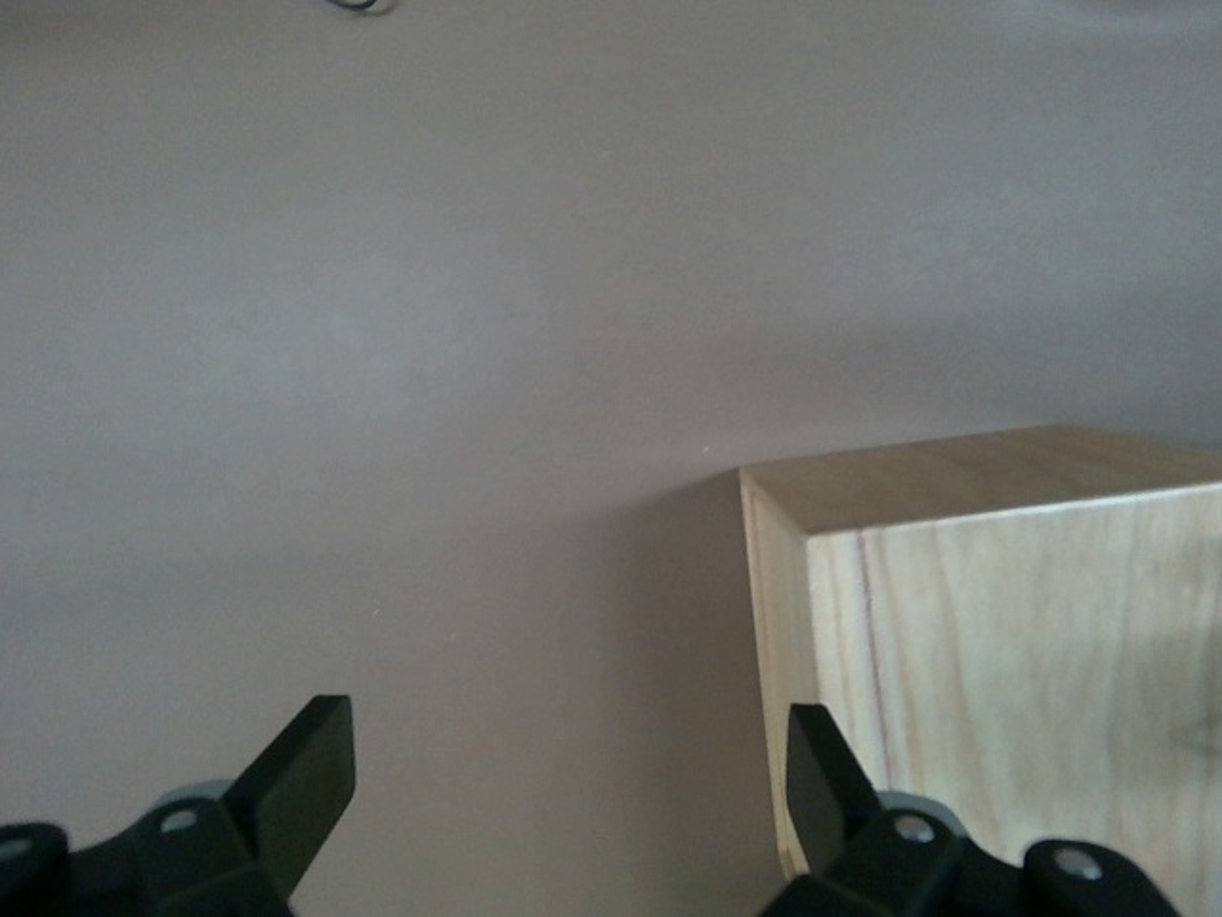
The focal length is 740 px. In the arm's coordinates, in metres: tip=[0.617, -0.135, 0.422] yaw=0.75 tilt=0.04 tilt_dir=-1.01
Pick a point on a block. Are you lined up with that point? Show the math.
Block: pixel (995, 602)
Spot straight below the gripper: (608, 475)
Offset right in the image ≈ 0.205 m
Offset up in the image ≈ -0.041 m
Image right, in the arm's axes = (cos(yaw), sin(yaw)) = (cos(0.75), sin(0.75)) = (0.732, 0.682)
Image up, in the arm's axes = (-sin(yaw), cos(yaw)) = (-0.682, 0.732)
Move = offset right × image right + offset up × image up = 0.205 × (0.732, 0.682) + (-0.041) × (-0.682, 0.732) = (0.178, 0.110) m
New position = tip + move = (0.617, -0.135) + (0.178, 0.110) = (0.795, -0.025) m
Length of the move = √(0.178² + 0.110²) = 0.209 m
Lined up (within 0.02 m)? 0.209 ≥ 0.02, so no
